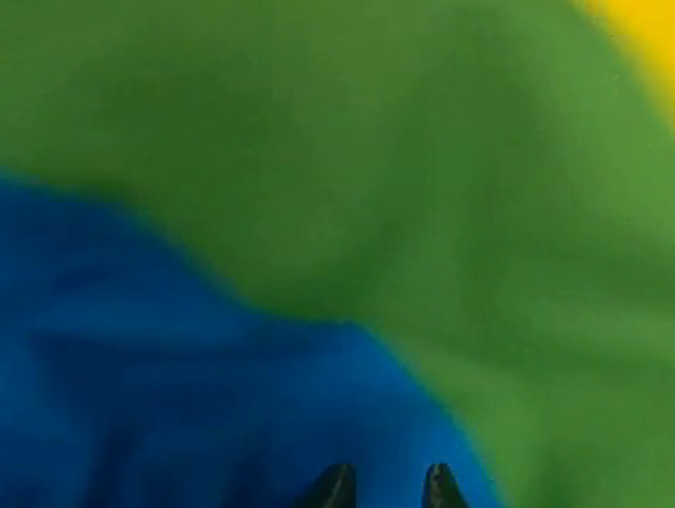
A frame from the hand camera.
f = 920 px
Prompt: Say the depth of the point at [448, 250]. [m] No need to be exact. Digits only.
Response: 0.17

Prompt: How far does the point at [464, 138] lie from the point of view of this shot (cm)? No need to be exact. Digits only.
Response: 17

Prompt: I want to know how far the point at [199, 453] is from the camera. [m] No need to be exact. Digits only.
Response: 0.16

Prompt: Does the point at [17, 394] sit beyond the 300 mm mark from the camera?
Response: no

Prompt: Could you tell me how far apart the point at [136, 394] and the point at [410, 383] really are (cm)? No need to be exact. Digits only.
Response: 5

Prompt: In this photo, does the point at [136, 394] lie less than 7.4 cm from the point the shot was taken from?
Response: no

